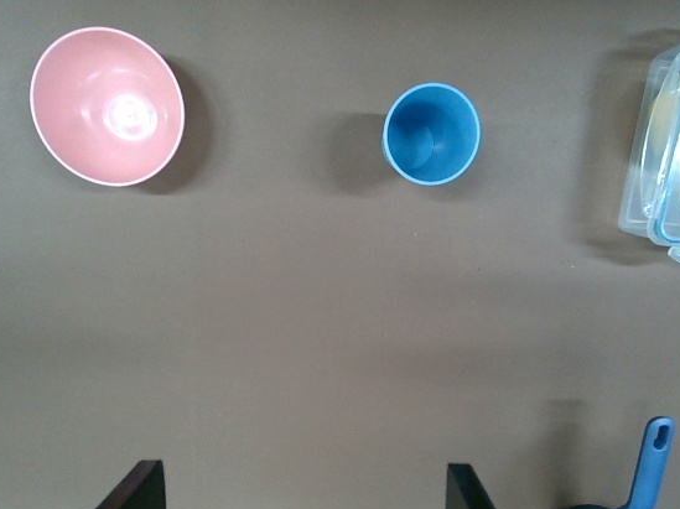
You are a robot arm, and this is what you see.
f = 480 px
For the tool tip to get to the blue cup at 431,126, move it 10.6 cm to the right, 19.7 cm up and 35.1 cm forward.
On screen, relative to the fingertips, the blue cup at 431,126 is higher.
